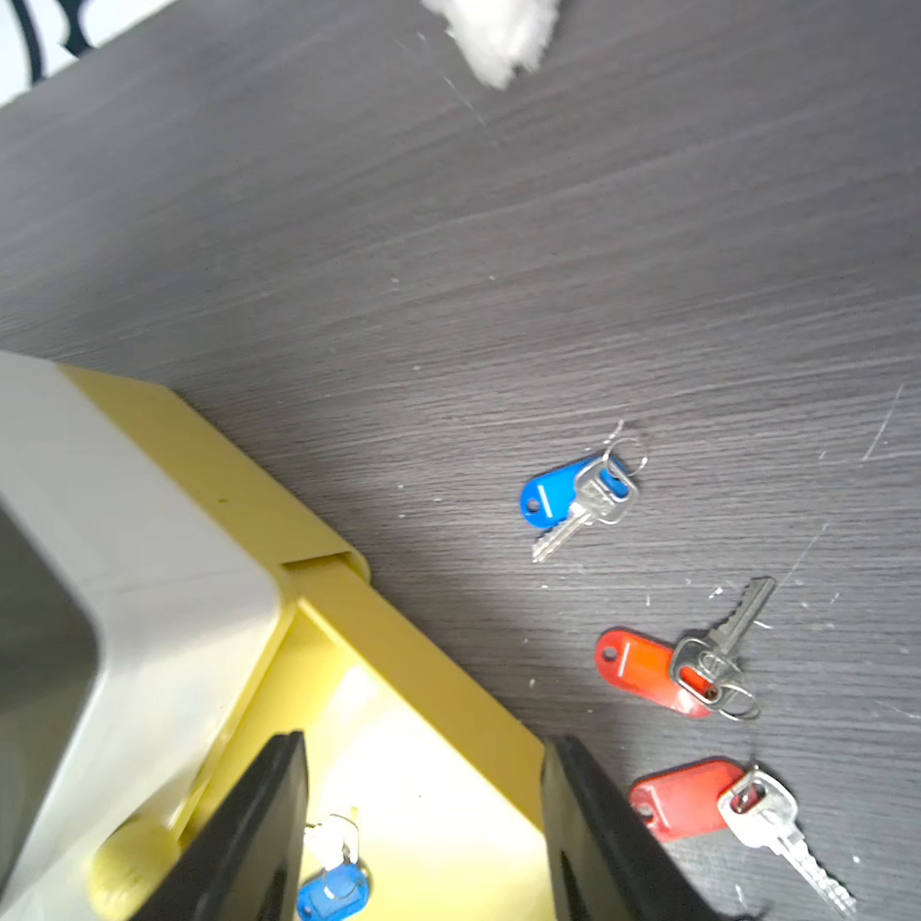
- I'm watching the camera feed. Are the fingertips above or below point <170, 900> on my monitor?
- Above
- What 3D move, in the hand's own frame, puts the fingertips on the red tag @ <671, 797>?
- Right 9.5 centimeters, down 11.9 centimeters, forward 6.9 centimeters
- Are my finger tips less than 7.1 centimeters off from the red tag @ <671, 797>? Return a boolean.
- False
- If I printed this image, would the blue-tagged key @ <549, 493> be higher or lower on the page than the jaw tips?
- Higher
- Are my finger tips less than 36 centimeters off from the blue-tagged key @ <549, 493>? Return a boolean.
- True
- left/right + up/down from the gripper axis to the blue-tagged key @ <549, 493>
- Right 4.9 centimeters, down 2.9 centimeters
